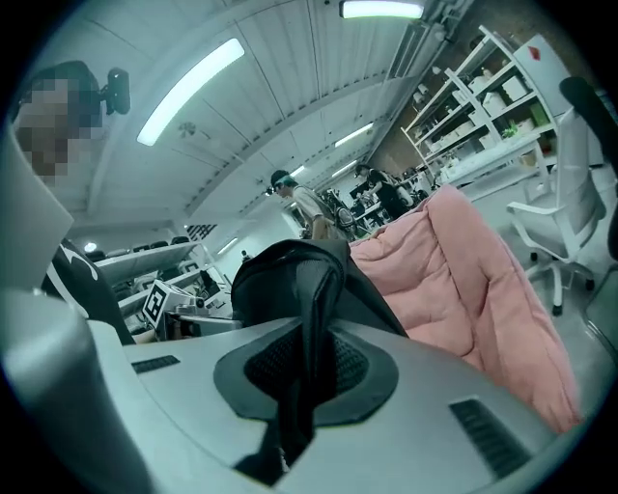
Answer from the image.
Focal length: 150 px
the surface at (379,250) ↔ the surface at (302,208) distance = 79cm
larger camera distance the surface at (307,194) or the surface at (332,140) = the surface at (332,140)
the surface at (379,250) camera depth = 50cm
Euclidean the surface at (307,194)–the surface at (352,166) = 492cm
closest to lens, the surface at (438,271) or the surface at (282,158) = the surface at (438,271)
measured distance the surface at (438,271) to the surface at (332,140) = 457cm
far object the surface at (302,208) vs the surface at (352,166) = the surface at (352,166)
